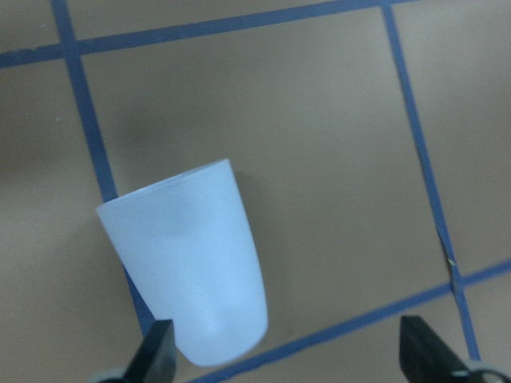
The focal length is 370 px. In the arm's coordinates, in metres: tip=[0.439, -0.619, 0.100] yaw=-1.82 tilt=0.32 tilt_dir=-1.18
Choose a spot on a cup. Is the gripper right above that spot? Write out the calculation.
Cup: at (180, 234)
Spot straight below the gripper: (253, 300)
Gap right in the image: about -0.043 m
Gap up in the image: about 0.040 m
Image right, in the arm's axes = (cos(yaw), sin(yaw)) = (cos(-1.82), sin(-1.82)) = (-0.247, -0.969)
Image up, in the arm's axes = (-sin(yaw), cos(yaw)) = (0.969, -0.247)
Move = gap right * image right + gap up * image up = -0.043 * (-0.247, -0.969) + 0.040 * (0.969, -0.247) = (0.049, 0.032) m
New position = tip + move = (0.439, -0.619) + (0.049, 0.032) = (0.488, -0.587) m
Distance to move = sqrt(0.049^2 + 0.032^2) = 0.059 m
Lined up (within 0.02 m)? 0.059 >= 0.02, so no
